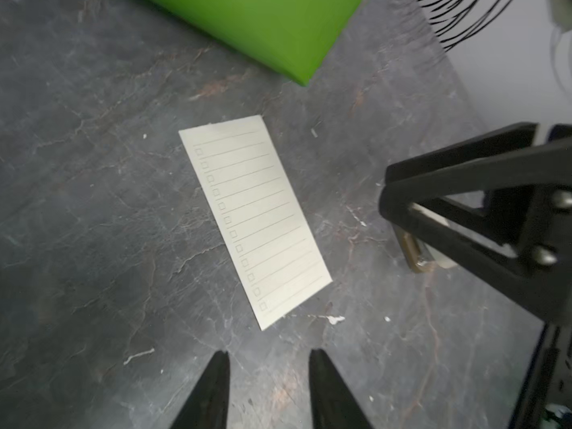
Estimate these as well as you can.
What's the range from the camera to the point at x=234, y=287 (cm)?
The camera sees the point at x=234, y=287 at a depth of 17.7 cm.
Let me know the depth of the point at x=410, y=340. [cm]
Measured from the camera, the point at x=410, y=340 is 24.4 cm away.
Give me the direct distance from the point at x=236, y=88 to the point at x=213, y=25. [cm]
The distance separating the point at x=236, y=88 and the point at x=213, y=25 is roughly 4.6 cm.
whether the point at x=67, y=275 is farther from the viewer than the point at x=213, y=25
No.
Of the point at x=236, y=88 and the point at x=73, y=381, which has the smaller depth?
Of the point at x=236, y=88 and the point at x=73, y=381, the shallower in depth is the point at x=73, y=381.
